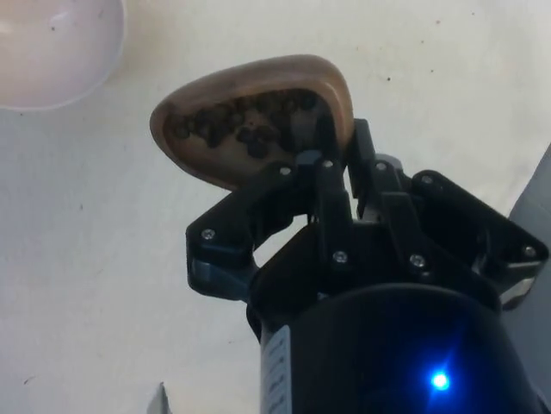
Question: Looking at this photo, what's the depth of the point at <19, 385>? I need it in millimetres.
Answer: 585 mm

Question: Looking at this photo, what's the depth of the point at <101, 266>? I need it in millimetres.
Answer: 509 mm

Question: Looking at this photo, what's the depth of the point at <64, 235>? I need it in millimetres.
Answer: 472 mm

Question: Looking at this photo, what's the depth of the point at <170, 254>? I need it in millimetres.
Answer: 529 mm

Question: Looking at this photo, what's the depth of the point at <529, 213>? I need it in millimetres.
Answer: 670 mm

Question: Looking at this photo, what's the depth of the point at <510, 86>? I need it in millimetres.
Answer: 526 mm

